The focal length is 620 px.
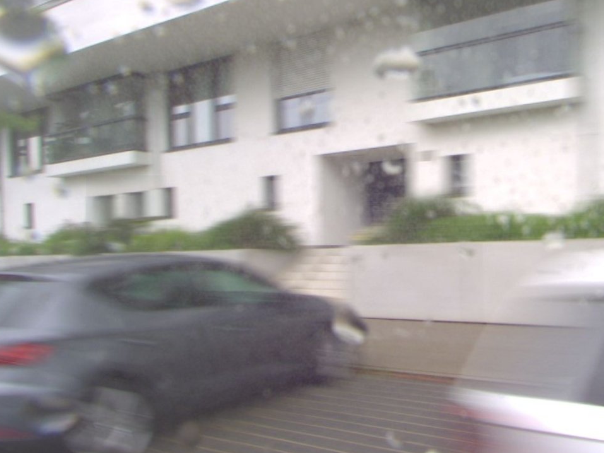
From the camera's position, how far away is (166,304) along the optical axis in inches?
203

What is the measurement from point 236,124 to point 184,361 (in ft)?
42.4

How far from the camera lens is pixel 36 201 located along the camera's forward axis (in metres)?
24.2

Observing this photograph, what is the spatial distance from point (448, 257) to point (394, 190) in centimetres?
622

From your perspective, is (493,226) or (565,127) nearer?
(493,226)

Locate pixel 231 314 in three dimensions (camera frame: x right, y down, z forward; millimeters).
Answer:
(-576, 722, 5410)

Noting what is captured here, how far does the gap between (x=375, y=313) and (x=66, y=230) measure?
472 inches

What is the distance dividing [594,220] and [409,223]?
3.33 m

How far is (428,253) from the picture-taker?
34.6 feet

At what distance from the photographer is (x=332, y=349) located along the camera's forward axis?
655 cm

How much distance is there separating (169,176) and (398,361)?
44.2 feet

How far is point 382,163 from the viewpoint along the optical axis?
695 inches

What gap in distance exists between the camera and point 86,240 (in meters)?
17.1

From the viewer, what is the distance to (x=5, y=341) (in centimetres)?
415

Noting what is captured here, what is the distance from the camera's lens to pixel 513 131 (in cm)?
1215

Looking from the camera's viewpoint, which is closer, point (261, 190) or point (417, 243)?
point (417, 243)

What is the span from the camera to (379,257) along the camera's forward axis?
442 inches

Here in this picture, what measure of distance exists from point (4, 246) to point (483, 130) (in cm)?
1509

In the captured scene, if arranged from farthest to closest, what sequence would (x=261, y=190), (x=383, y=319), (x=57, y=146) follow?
(x=57, y=146), (x=261, y=190), (x=383, y=319)

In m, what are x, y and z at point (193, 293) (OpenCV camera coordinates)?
(-0.86, 0.53, 5.26)

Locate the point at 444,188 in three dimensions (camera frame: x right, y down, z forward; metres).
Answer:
(3.09, -0.81, 13.16)

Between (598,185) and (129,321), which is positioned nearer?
(129,321)

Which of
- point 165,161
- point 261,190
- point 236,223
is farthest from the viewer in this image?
point 165,161
